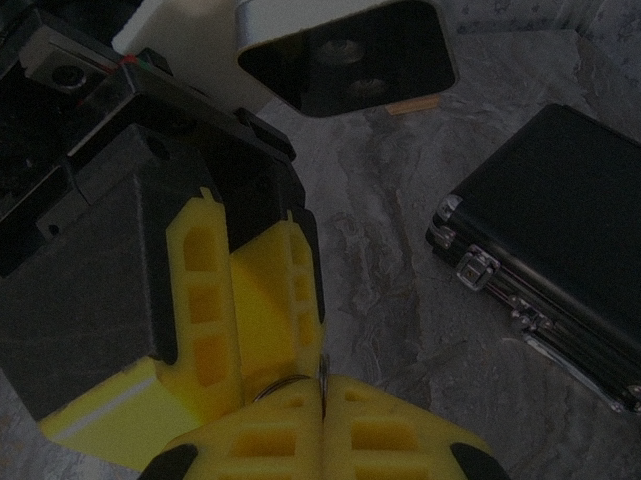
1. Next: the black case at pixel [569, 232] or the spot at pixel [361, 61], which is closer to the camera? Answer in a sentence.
The spot at pixel [361, 61] is closer to the camera.
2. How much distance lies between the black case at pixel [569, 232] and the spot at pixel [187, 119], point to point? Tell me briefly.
Around 0.303 m, point to point.
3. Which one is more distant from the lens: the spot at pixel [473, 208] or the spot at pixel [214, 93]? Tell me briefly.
Probably the spot at pixel [473, 208].
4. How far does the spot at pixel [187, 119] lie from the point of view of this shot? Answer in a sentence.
I'd estimate 0.095 m.
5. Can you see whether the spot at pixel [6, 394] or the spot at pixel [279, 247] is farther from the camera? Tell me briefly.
The spot at pixel [6, 394], I'd say.
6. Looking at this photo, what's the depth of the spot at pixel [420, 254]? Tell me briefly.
0.367 m, roughly.
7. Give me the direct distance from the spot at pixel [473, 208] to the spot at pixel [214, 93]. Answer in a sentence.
That's roughly 0.243 m.
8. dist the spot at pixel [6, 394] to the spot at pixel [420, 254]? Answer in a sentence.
It's about 0.334 m.
